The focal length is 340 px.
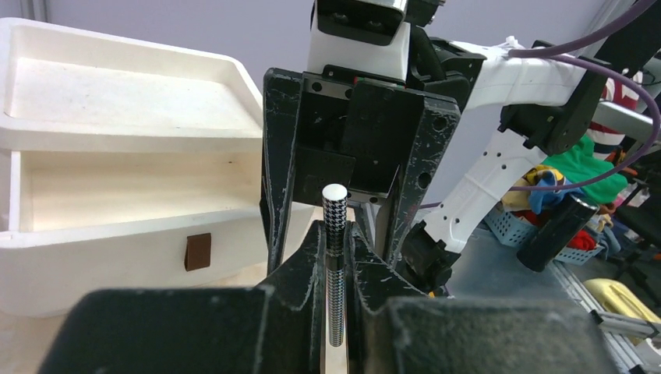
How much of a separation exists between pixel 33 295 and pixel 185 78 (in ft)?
1.097

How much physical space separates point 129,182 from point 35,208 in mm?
85

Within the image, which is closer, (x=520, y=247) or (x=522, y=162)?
(x=522, y=162)

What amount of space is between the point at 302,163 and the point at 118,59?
0.363 meters

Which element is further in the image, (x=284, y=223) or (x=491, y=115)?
(x=491, y=115)

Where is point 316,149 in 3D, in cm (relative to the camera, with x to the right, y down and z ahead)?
(-1.2, -2.3, 21.3)

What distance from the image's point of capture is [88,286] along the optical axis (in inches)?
10.49

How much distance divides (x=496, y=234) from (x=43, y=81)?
96.7 centimetres

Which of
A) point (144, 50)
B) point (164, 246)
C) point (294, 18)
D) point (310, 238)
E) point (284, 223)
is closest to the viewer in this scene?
point (310, 238)

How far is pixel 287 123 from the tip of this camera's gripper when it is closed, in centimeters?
7.2

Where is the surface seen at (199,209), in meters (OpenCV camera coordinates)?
(-0.158, 0.026, 0.388)

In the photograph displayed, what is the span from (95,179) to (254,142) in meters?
0.177

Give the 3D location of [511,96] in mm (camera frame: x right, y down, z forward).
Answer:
(193, -100, 367)

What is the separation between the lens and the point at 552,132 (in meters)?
0.427

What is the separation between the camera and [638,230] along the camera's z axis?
210.2 cm

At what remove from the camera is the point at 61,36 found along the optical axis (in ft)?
1.271

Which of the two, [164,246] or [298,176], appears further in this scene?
[164,246]

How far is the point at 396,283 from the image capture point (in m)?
0.083

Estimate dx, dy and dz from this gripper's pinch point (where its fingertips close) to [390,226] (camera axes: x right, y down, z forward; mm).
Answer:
(32, 4, 47)

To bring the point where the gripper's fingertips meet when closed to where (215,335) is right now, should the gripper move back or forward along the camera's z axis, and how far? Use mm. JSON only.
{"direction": "back", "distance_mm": 110}

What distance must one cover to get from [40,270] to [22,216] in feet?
0.148

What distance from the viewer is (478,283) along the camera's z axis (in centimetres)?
72.9

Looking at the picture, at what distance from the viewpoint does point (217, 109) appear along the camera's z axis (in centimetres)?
43.9

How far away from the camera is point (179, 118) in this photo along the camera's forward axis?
389mm

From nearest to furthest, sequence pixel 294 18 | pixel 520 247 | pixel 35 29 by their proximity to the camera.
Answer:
pixel 35 29, pixel 294 18, pixel 520 247

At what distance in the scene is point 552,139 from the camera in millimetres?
429

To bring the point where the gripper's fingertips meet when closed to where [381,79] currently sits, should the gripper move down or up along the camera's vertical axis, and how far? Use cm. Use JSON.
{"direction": "up", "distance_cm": 8.3}
